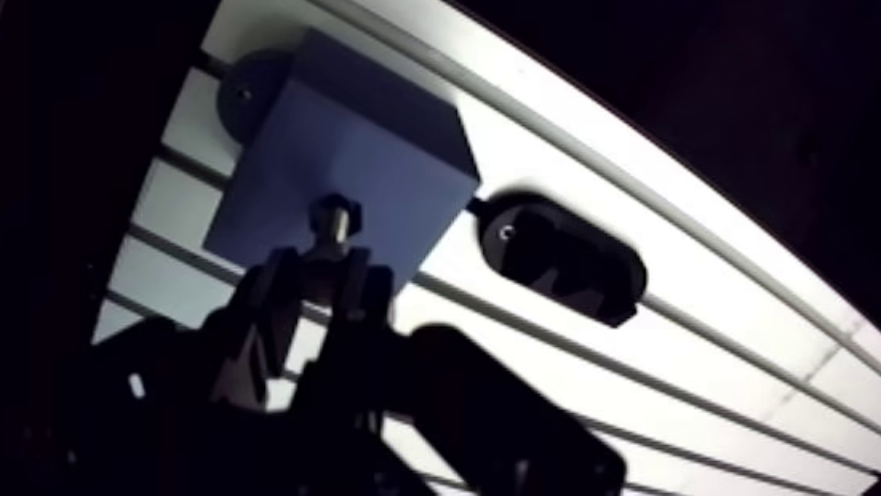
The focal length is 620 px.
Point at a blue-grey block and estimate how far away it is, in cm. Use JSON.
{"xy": [362, 140], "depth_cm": 19.9}
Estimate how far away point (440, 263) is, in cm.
31.3
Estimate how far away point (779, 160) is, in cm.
136.4
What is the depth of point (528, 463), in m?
0.094
